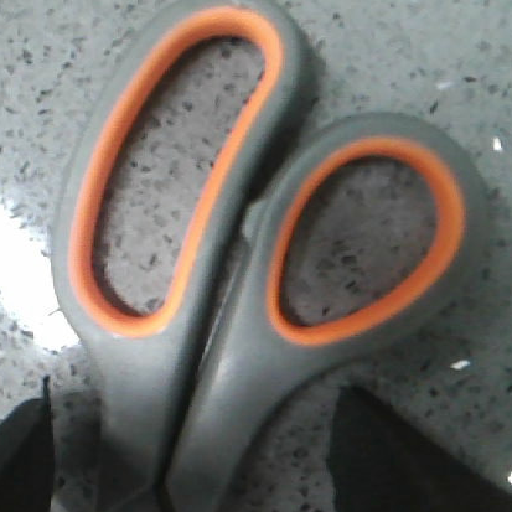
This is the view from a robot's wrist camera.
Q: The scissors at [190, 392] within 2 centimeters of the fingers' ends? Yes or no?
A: yes
